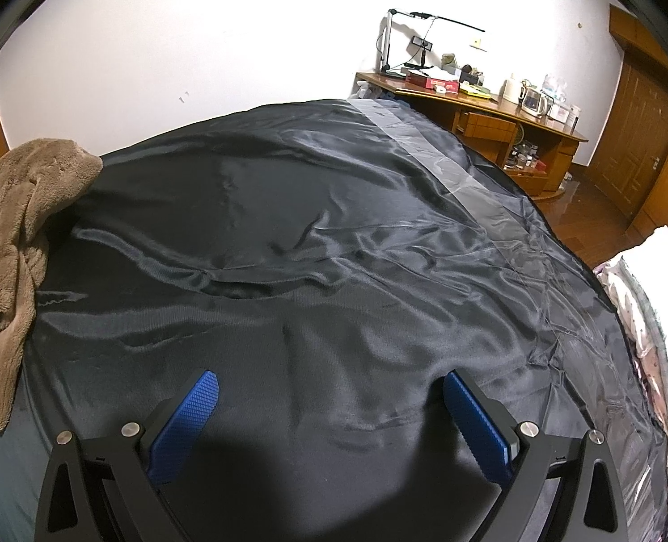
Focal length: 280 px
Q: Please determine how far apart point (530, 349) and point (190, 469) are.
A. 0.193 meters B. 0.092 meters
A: A.
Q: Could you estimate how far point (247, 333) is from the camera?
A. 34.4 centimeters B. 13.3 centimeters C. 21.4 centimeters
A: B.
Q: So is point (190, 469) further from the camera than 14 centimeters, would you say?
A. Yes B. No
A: B.
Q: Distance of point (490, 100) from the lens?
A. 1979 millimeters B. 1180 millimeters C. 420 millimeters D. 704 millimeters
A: B.
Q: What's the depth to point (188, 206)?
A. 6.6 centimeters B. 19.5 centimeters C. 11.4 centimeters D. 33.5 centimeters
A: B.
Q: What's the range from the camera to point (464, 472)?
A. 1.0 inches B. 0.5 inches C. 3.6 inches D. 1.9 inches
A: C.
